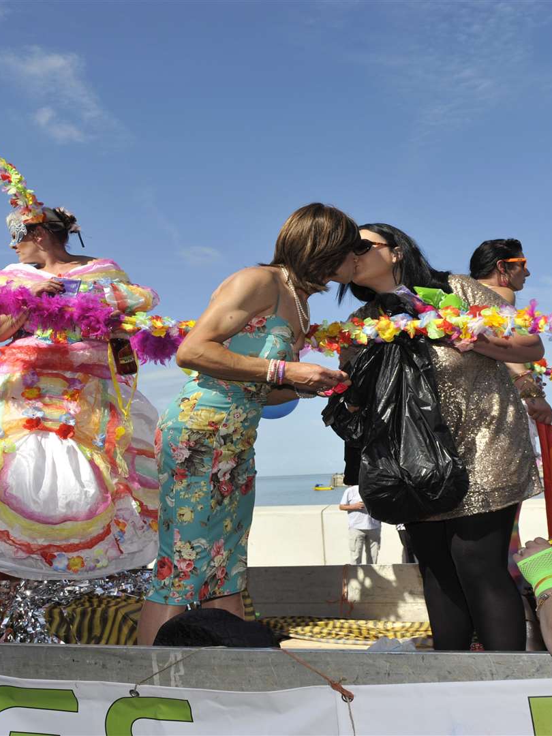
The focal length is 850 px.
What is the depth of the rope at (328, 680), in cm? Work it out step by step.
Edge pixels: (282, 649), (356, 735)
Physical size ≈ 27.6 cm
Apparent size = √((356 - 282)² + (735 - 649)²) = 113 px
Depth = focal length × physical size / apparent size = 850 × 27.6 / 113 = 207.6 cm
